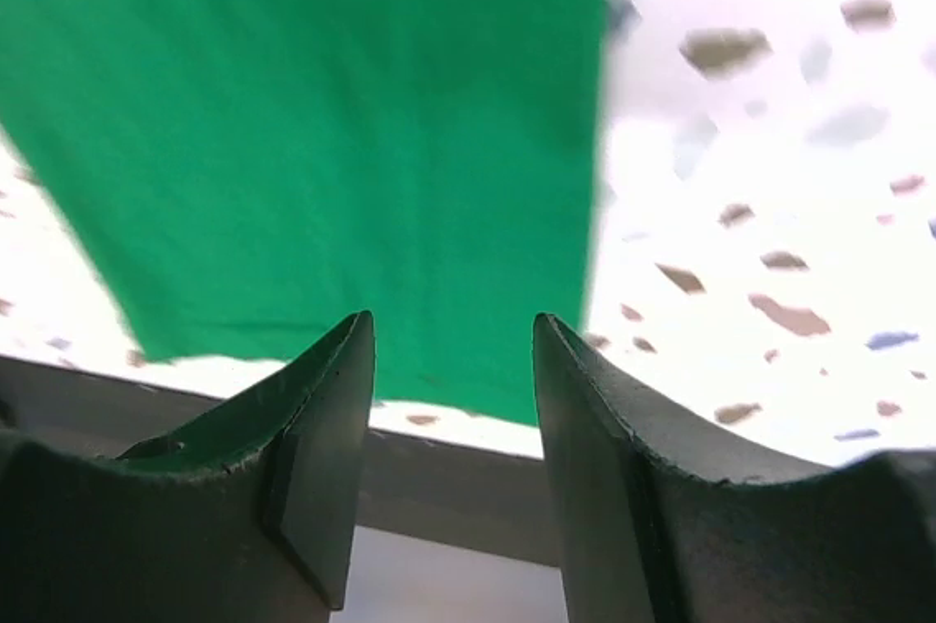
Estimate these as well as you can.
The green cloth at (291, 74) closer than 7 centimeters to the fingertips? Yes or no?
No

